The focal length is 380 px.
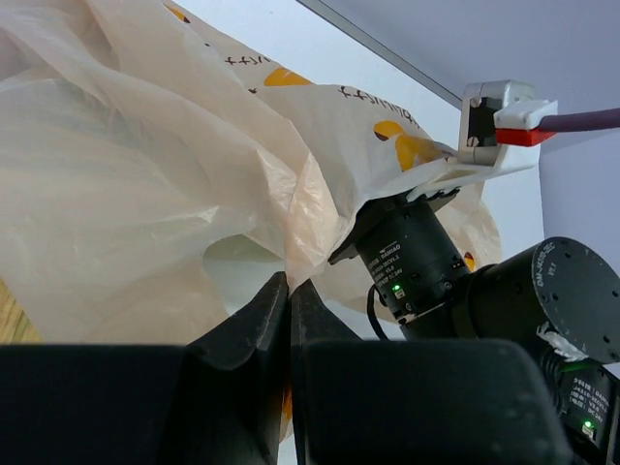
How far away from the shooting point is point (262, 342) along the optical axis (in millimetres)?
80

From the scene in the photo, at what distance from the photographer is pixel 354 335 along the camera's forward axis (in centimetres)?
8.4

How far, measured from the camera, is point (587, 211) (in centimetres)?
80.5

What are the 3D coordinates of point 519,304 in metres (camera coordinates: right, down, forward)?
(0.092, 0.029, 0.162)

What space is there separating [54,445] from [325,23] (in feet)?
1.93

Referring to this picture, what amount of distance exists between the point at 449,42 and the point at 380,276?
516mm

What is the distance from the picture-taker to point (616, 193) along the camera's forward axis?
76.8cm

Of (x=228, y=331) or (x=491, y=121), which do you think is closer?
(x=228, y=331)

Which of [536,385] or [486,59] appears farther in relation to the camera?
[486,59]

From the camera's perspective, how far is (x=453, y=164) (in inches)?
7.79

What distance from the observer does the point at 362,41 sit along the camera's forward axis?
1.859 ft

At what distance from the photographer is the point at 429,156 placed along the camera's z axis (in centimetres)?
20.7

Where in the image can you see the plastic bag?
(137, 194)

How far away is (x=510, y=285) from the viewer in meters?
0.17

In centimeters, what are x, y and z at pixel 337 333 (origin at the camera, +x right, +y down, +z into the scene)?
(0.7, 2.1, 8.5)

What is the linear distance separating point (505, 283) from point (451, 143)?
1.803 feet

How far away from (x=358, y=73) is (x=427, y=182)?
0.40 m

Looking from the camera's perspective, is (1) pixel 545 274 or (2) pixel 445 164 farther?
(2) pixel 445 164
